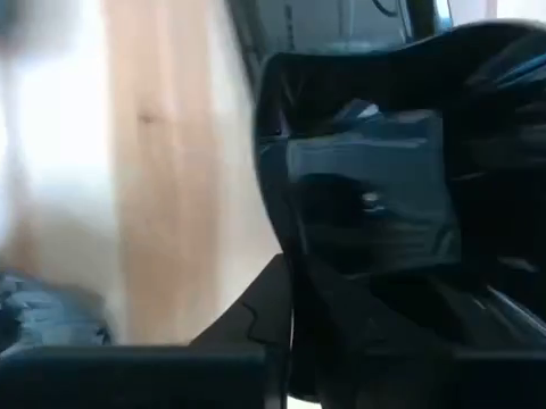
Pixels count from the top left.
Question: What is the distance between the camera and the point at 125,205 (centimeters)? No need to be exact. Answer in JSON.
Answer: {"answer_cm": 14}

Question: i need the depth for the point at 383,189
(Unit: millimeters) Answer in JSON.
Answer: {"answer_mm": 127}

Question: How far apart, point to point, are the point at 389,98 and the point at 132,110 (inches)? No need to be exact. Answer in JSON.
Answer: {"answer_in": 4}

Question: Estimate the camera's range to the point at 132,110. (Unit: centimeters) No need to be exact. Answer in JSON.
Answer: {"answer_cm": 13}

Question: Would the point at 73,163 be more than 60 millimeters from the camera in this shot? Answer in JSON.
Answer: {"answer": true}

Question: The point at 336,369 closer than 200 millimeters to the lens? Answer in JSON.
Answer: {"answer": true}

